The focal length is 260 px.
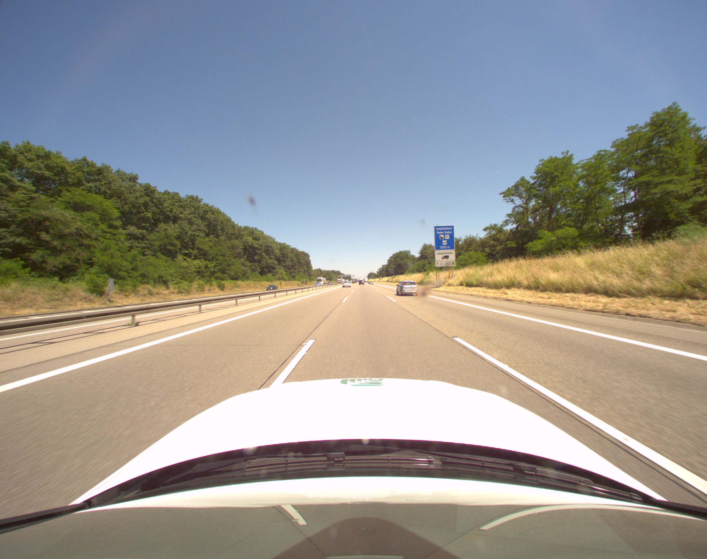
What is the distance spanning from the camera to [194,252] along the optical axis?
62557mm

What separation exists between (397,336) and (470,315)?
17.7 ft

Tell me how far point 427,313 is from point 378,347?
652cm

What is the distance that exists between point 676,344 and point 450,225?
114ft

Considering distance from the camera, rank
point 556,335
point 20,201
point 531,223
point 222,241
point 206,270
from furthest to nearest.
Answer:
point 222,241
point 206,270
point 531,223
point 20,201
point 556,335

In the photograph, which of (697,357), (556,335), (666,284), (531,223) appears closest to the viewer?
(697,357)

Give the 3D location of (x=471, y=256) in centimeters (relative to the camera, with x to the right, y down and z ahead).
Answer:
(2572, -477, 6018)

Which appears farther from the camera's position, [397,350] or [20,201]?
[20,201]

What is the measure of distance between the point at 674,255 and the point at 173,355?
1900cm

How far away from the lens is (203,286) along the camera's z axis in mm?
47709

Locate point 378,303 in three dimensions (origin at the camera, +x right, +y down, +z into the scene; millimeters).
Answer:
(1339, 1645, 17586)

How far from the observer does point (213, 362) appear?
197 inches

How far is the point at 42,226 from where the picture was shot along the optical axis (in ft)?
124

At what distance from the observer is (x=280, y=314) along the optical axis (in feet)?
40.0

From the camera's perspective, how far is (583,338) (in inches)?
258

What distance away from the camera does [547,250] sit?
33.1m

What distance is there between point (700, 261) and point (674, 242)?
2.20 meters

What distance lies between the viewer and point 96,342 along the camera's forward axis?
23.1ft

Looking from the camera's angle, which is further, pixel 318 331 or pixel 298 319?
pixel 298 319

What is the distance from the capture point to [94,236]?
35860 mm

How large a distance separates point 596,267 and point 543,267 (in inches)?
169

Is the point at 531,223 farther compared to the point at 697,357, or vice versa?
the point at 531,223

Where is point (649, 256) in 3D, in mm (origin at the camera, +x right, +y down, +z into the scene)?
(13885, -985, 12642)
